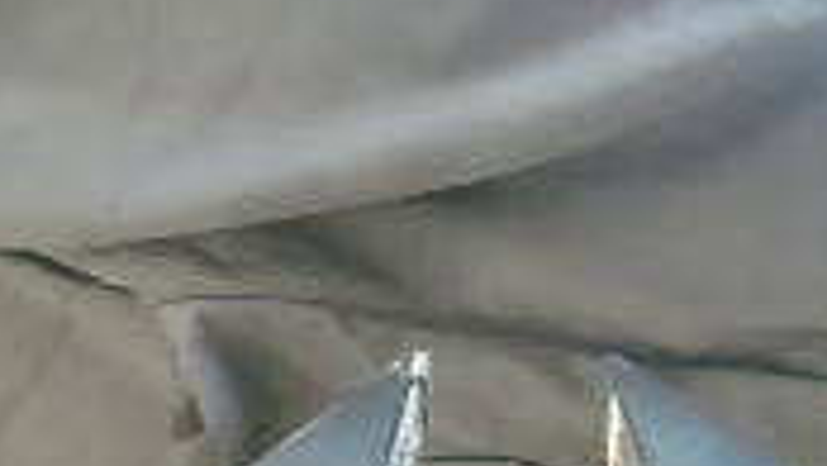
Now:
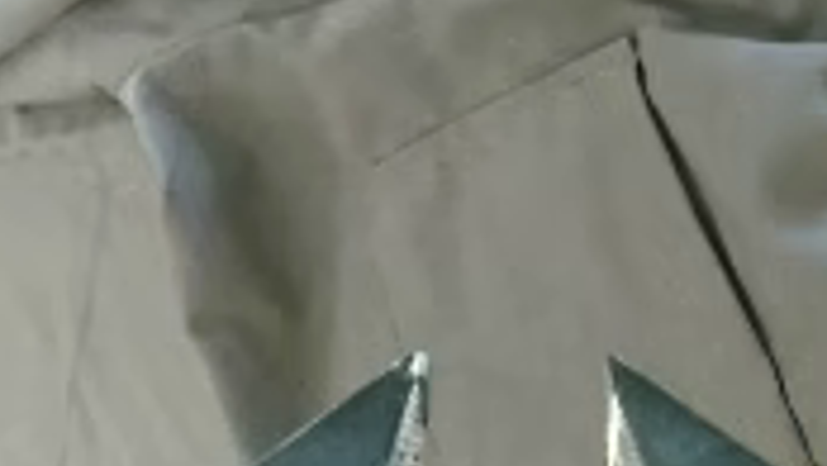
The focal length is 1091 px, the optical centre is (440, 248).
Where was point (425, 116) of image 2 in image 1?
[475, 460]
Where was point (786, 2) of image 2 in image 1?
out of view
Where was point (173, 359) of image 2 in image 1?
out of view
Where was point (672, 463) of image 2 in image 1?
on the gripper
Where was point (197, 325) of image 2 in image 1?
out of view
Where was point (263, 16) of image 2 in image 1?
[342, 300]
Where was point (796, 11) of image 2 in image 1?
out of view
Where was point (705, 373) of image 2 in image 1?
out of view
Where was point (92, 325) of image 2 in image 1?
[7, 437]
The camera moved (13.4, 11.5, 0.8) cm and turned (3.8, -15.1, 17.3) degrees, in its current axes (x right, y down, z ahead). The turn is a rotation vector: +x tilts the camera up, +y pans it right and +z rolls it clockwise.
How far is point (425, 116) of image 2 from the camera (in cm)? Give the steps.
In image 1: (475, 460)
Lens distortion: small
Without the rotation = (475, 460) rotated by (-3.8, 15.1, -17.3) degrees = (850, 482)
Parallax in x = 850 - 425 = 425 px
Pixels from centre = 850 - 440 = 410 px
Depth = (focal length · move right - pixels from centre · move ahead) / parallax = (1091 · 13.4 - 410 · 0.8) / 425 = (14619.4 - 328) / 425 = 14291.4 / 425 = 33.6 cm
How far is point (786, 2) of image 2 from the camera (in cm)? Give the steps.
In image 1: out of view, so can't triangulate
Depth ≈ 26.8 cm
